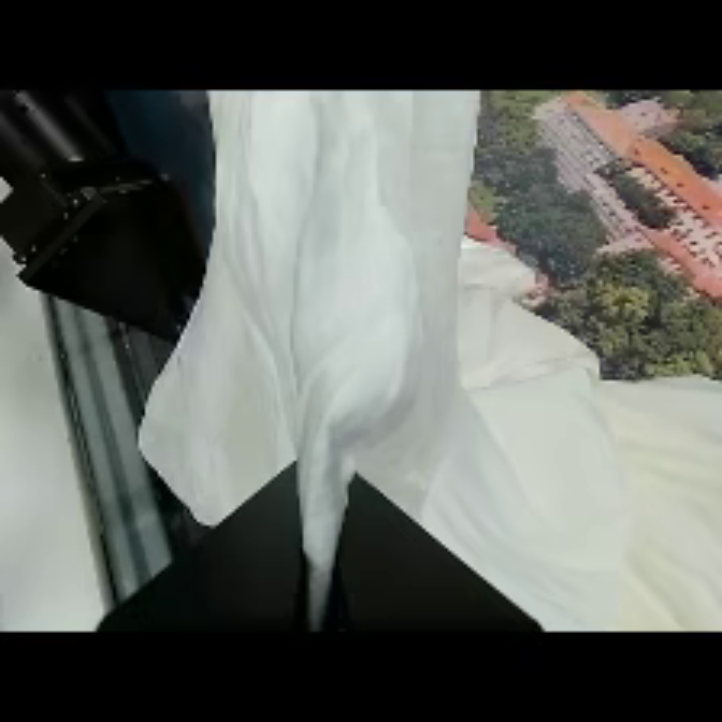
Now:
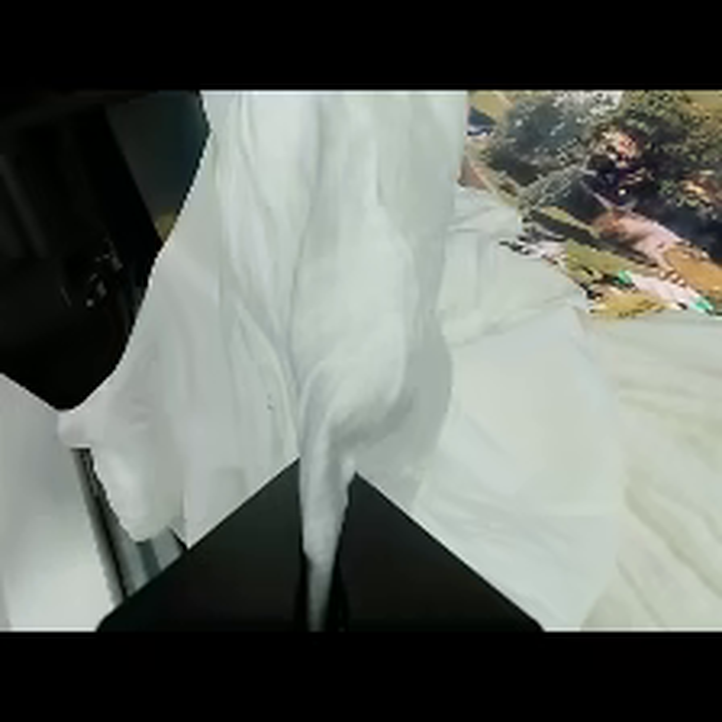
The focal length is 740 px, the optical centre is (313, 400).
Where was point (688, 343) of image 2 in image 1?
[695, 408]
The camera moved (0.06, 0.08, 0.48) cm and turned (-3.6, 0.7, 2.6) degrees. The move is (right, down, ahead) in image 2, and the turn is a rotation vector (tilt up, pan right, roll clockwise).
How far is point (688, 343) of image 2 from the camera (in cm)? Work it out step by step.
In image 1: (695, 408)
Lens distortion: small
Without the rotation = (695, 408) rotated by (3.6, -0.7, -2.6) degrees = (683, 345)
Disparity in x = 683 - 688 = -5 px, too small to triangulate
Depth ≈ 40.5 cm
